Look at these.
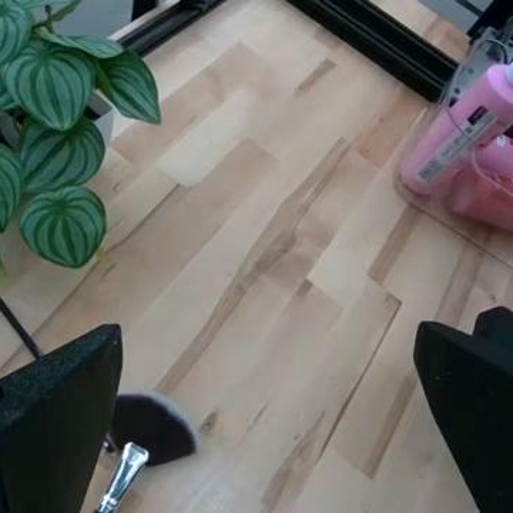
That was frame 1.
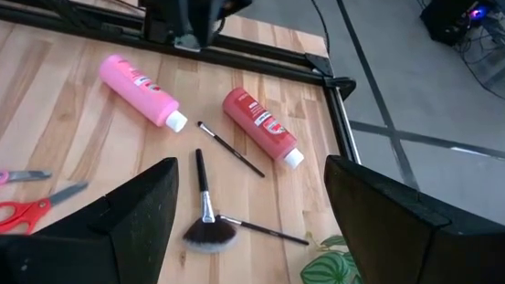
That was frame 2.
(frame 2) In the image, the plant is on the right.
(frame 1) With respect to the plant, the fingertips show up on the right side of the frame.
